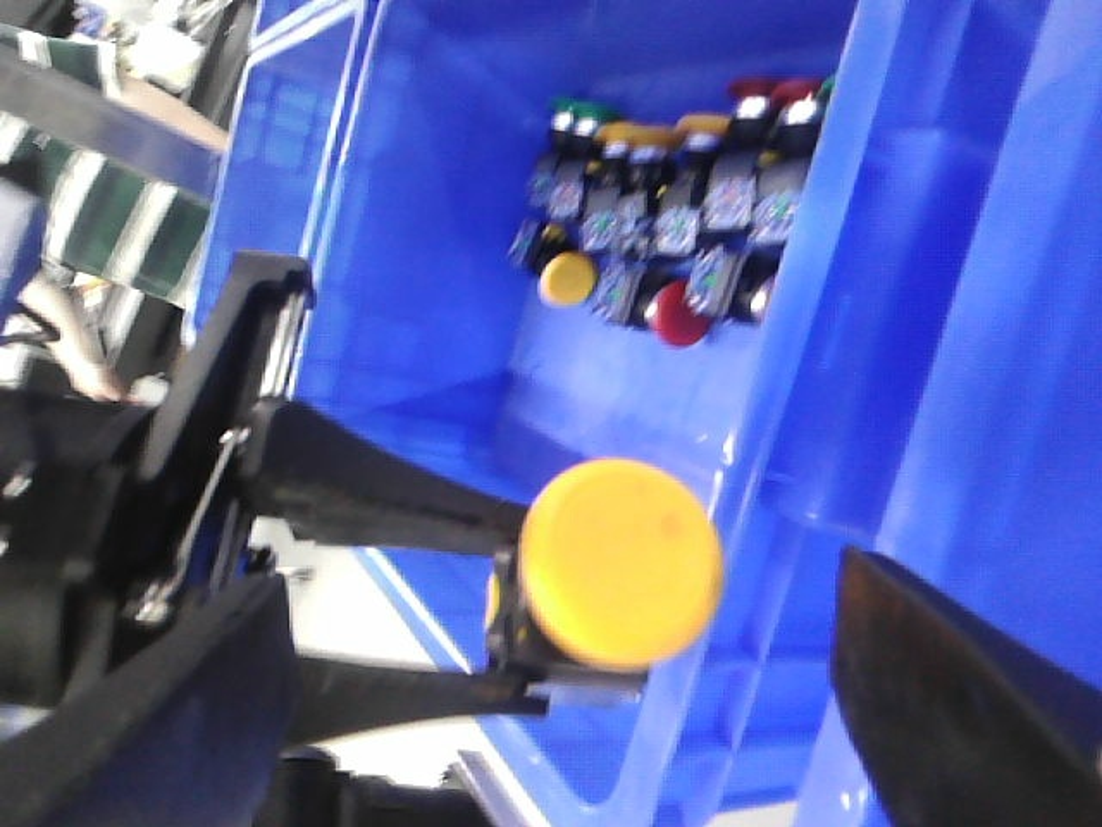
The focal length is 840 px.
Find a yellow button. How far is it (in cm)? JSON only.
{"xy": [622, 559], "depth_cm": 15.0}
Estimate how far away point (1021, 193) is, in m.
0.156
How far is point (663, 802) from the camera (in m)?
0.228
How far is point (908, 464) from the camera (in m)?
0.185
